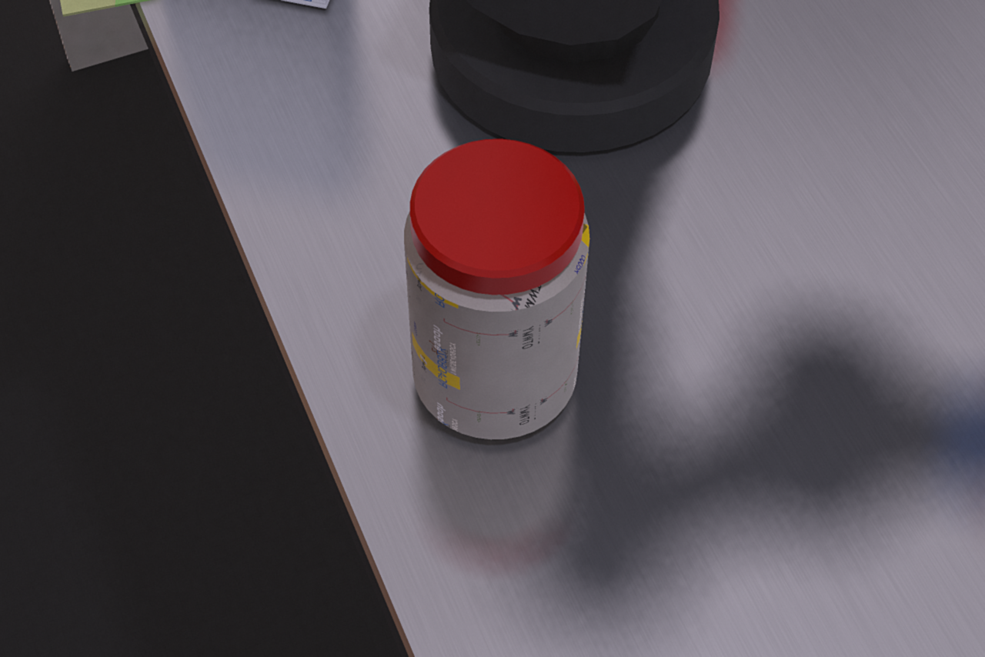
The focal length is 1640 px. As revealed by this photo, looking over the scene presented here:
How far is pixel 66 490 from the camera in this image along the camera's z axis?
150.5cm

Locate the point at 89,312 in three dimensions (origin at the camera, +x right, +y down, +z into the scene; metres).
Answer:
(-0.395, -0.015, 1.612)

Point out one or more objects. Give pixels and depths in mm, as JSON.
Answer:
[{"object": "jar", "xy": [495, 286], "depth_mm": 611}]

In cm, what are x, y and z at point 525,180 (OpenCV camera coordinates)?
(1.3, -5.7, 62.9)

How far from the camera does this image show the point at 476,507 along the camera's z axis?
2.268 feet

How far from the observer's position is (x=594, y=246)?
76.6 cm

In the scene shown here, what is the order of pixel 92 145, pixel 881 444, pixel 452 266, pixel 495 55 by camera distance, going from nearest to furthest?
pixel 452 266
pixel 881 444
pixel 495 55
pixel 92 145

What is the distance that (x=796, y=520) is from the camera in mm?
689

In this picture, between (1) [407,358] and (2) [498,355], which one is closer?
(2) [498,355]

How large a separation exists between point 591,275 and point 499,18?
12.4 centimetres

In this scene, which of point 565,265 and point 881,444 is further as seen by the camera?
point 881,444

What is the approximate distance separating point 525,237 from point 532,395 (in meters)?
0.089

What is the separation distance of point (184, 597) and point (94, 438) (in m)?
0.188

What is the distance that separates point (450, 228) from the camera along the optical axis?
617 millimetres

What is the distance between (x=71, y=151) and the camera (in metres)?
1.724

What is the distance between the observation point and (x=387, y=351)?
733mm

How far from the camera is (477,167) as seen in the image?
2.076 feet

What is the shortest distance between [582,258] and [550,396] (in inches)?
3.13
